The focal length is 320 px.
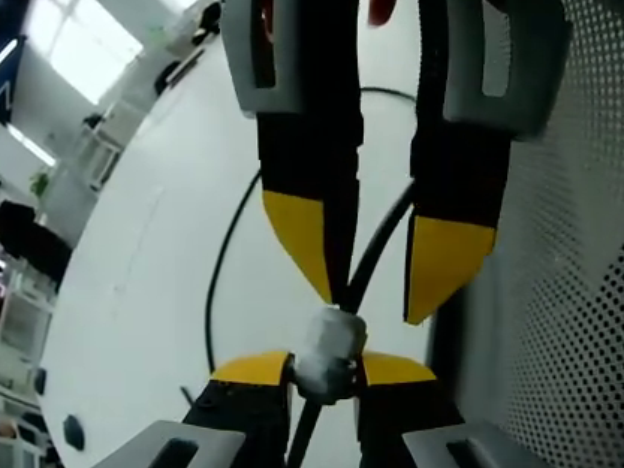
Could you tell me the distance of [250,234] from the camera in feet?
1.289

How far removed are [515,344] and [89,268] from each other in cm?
93.7

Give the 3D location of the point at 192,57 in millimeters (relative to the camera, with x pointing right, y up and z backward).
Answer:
(-532, 759, -1159)

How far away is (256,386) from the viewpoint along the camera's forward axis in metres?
0.083

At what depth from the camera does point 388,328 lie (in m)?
0.245

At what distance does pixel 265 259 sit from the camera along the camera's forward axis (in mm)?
358

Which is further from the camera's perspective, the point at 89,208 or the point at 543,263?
the point at 89,208

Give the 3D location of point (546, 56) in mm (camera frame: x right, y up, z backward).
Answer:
(43, 32, -39)

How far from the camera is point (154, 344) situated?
404 millimetres

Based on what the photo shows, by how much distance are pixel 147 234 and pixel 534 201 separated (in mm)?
624

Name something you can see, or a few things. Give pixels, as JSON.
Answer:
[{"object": "black cable", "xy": [376, 241]}, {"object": "small white cable gland", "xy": [328, 350]}]

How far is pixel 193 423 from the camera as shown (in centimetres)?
6.5

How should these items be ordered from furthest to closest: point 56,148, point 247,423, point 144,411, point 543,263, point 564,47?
point 56,148, point 144,411, point 543,263, point 247,423, point 564,47

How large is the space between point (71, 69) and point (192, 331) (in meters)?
4.030

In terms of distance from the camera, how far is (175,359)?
1.198 ft

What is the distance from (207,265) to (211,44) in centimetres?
119.7

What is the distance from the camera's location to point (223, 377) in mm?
86

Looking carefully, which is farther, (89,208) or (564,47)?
(89,208)
